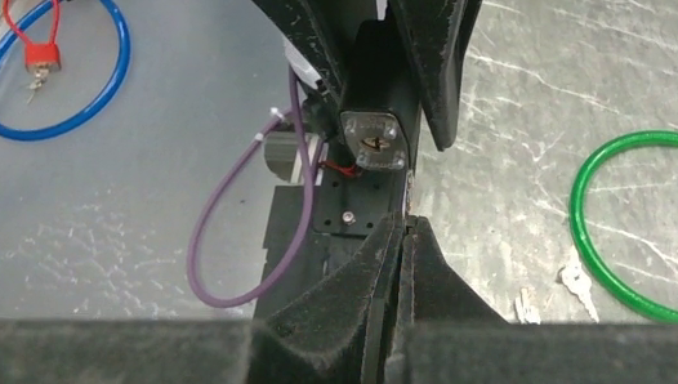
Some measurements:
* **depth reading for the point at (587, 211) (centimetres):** 49.3
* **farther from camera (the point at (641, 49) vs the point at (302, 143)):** point at (641, 49)
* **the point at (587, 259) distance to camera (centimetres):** 46.9
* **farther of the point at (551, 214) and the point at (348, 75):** point at (551, 214)
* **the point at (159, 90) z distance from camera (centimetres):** 66.0
